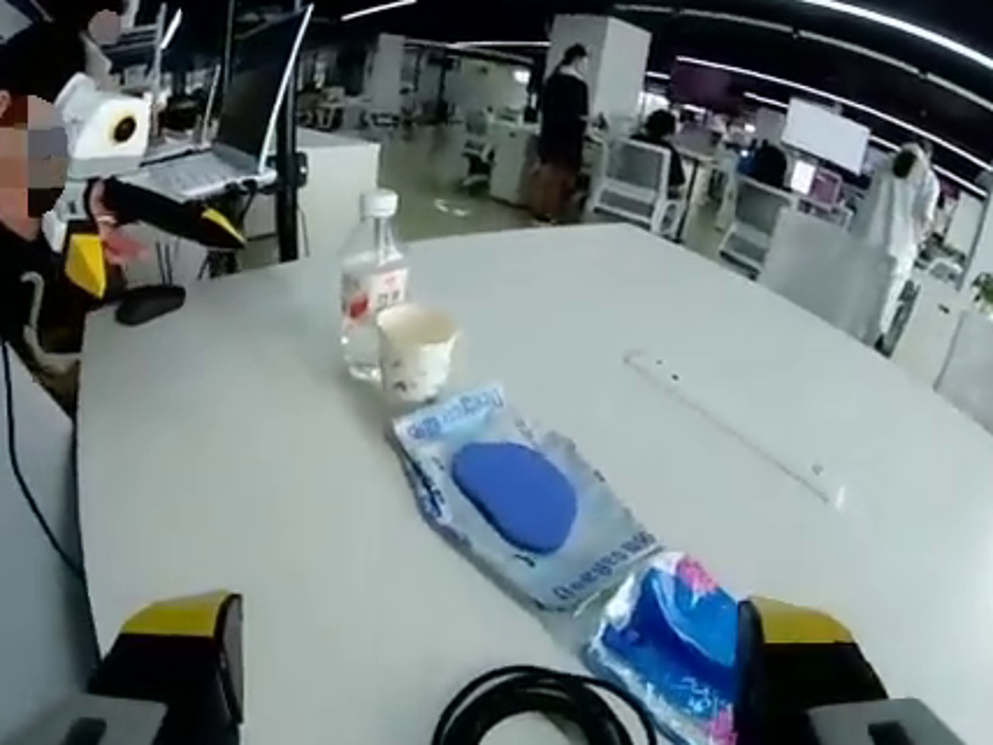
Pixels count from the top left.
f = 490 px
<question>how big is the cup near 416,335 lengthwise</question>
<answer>approx. 86 mm</answer>
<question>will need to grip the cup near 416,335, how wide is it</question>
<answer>approx. 60 mm</answer>
